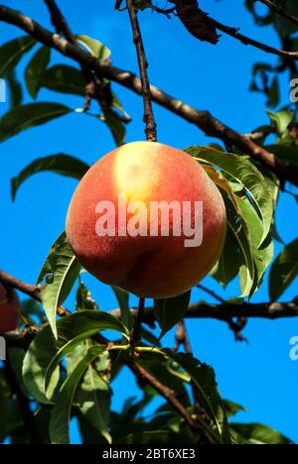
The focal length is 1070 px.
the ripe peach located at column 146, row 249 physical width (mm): 68
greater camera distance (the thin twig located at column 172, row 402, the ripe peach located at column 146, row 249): thin twig
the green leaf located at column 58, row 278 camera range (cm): 52
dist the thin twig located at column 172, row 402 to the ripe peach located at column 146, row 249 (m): 0.20
